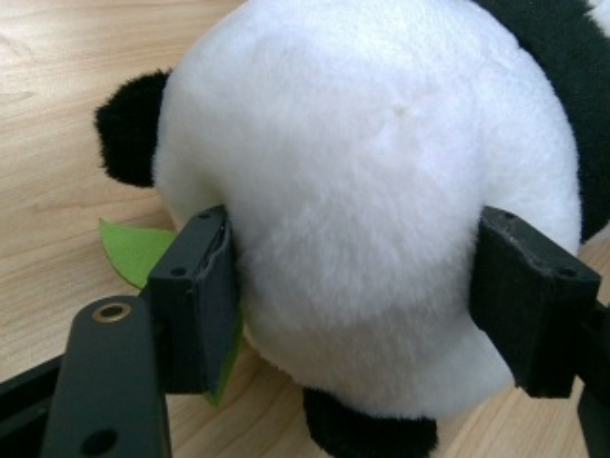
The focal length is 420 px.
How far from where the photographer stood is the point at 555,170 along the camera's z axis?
3.96 inches

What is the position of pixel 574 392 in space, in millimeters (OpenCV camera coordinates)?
(124, 75, 187)

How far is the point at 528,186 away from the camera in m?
0.096

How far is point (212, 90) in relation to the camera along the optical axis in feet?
0.345

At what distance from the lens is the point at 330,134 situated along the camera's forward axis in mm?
92

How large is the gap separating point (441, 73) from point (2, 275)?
14.7cm

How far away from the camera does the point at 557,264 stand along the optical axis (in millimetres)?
68

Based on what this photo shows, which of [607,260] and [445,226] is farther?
[607,260]

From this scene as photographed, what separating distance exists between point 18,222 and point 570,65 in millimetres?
185

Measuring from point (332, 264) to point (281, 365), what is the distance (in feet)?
0.096

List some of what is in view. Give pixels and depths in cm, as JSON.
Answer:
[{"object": "green felt leaf", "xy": [132, 250], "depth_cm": 13.7}]

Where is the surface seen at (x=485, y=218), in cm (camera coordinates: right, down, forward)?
(3.8, -0.2, 8.6)

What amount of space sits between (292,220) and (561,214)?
2.58 inches

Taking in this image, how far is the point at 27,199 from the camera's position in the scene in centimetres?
15.3

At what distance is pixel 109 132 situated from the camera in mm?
123

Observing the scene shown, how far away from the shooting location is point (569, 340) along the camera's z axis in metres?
0.068

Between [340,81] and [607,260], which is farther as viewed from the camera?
[607,260]

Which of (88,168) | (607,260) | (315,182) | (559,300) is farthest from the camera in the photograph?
(607,260)
